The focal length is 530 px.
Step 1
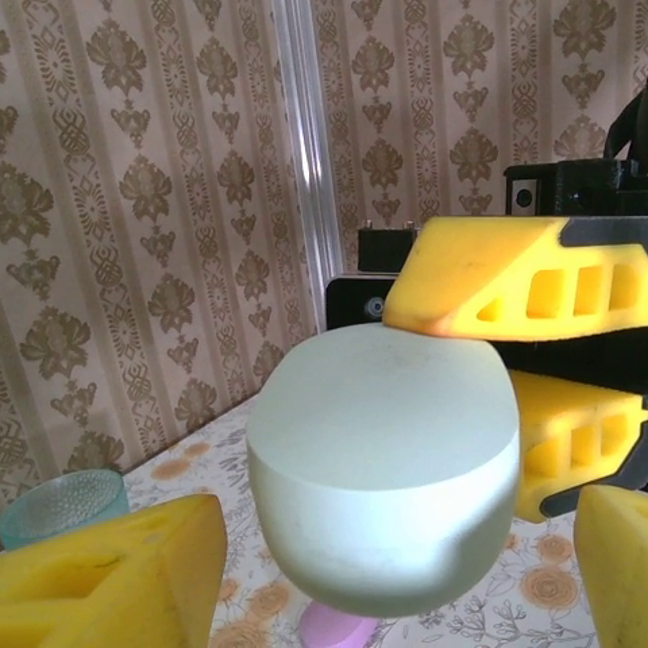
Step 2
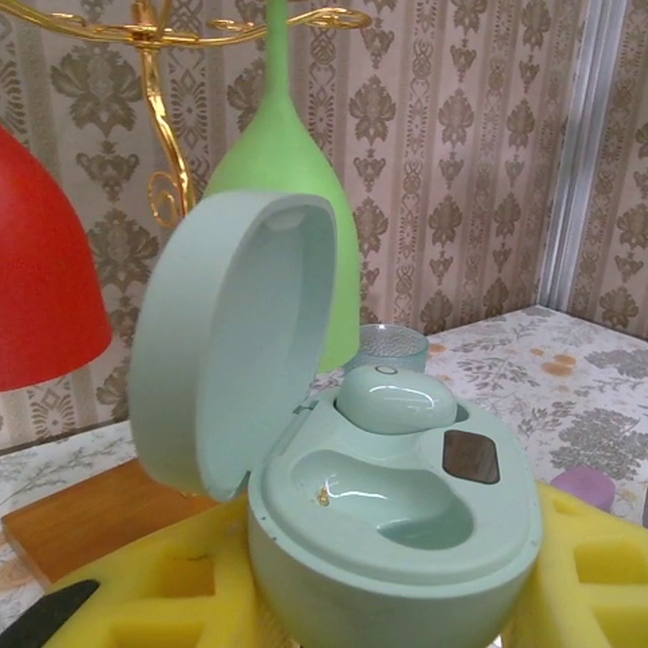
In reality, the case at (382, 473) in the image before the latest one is 3.5 cm wide.
